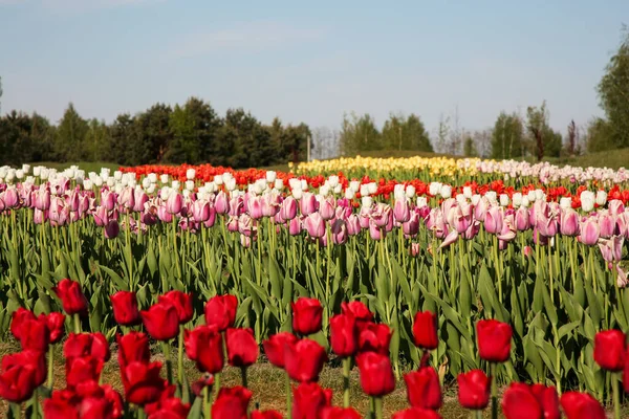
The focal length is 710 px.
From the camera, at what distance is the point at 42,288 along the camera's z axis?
5.52m

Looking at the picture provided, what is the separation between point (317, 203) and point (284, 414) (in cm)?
175

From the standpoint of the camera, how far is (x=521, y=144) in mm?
47219

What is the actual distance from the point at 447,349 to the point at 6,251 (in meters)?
4.01

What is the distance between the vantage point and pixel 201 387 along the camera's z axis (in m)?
2.07

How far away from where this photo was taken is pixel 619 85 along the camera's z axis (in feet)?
156

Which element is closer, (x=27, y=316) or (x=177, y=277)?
(x=27, y=316)

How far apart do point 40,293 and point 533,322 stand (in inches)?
130

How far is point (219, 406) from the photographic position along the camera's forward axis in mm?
1690

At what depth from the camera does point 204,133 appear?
41.6m

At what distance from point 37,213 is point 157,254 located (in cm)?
131

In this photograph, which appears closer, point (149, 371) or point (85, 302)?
point (149, 371)

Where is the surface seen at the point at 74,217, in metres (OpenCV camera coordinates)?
(-2.04, 0.07, 6.03)

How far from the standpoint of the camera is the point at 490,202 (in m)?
5.23

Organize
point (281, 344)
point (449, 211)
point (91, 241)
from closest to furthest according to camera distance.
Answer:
1. point (281, 344)
2. point (449, 211)
3. point (91, 241)

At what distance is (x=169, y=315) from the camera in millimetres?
2396

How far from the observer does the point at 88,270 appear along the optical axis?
239 inches

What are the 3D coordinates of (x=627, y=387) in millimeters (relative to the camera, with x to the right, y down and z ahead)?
(837, 476, 1892)

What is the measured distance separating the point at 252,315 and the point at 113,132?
39293mm

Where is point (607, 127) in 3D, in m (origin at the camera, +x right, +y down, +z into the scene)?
(20.17, -5.66, 48.66)

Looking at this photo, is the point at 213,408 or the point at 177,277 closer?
the point at 213,408

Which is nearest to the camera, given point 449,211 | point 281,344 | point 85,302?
point 281,344

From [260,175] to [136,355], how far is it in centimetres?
1122
